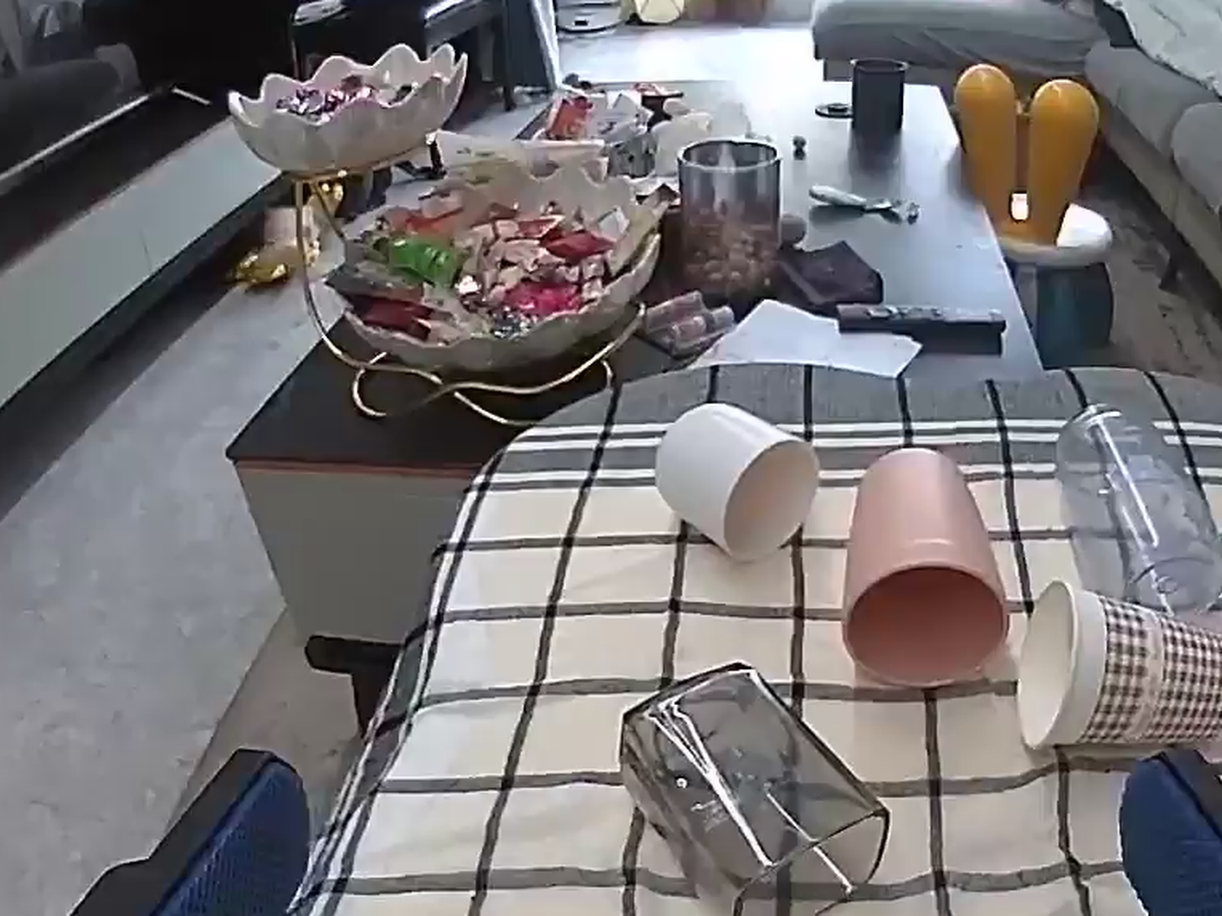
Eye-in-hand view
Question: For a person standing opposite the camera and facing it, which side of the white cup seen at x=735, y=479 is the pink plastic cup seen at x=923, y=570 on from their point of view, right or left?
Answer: left

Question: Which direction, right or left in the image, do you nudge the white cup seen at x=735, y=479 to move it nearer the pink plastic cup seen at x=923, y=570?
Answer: right

